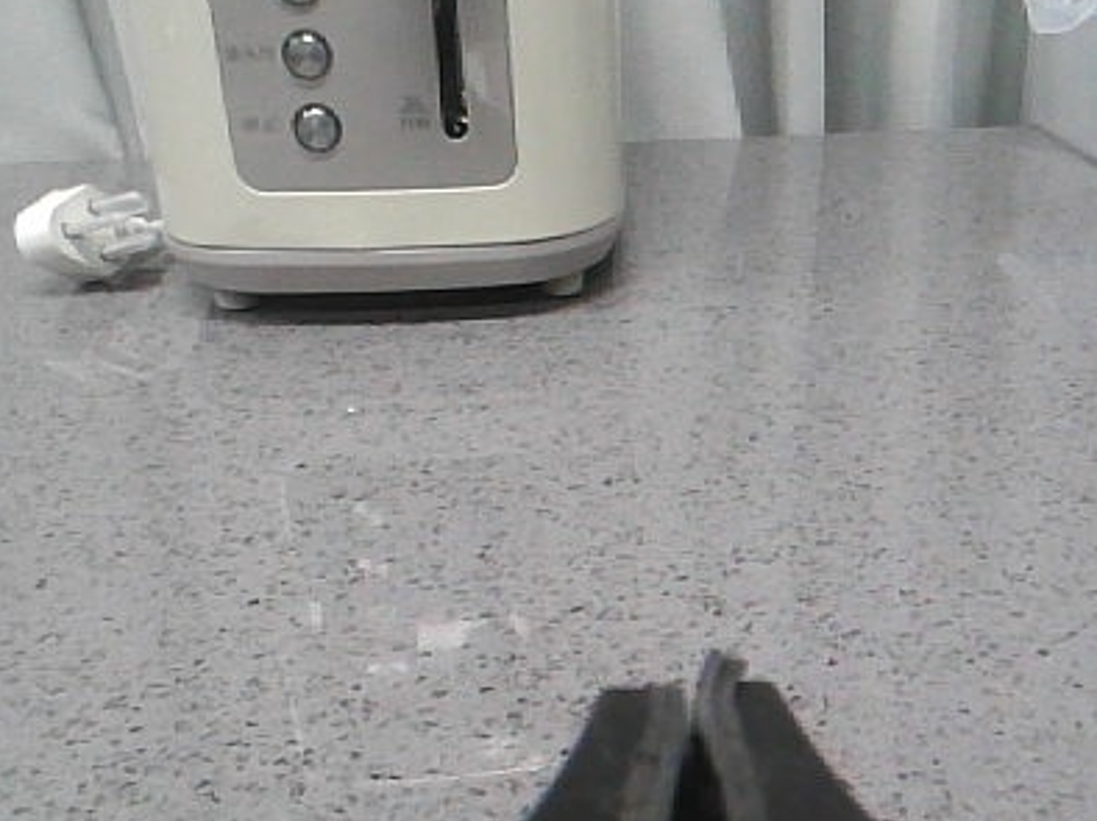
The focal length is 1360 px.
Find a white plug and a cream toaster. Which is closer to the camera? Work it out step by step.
White plug: at (84, 229), depth ≈ 45.4 cm
Cream toaster: at (377, 45), depth ≈ 39.1 cm
Compare the depths: 39.1 < 45.4
Closer: cream toaster
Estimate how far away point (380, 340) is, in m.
0.423
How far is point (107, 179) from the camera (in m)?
0.610
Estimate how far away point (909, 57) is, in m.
0.688
